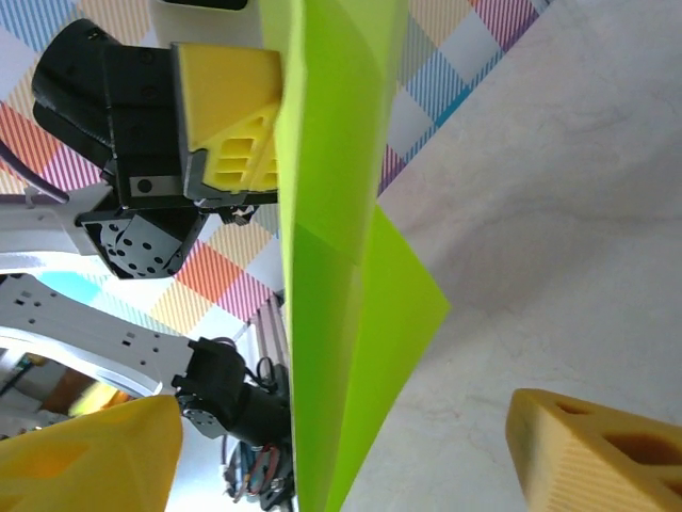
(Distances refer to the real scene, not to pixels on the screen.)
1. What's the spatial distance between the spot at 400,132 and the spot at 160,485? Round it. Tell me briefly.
29 inches
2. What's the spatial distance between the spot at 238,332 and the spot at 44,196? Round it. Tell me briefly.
21 inches
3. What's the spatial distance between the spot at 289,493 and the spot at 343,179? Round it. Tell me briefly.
18 inches
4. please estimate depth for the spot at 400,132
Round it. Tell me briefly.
Around 30 inches.
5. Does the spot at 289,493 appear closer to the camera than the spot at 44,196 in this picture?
no
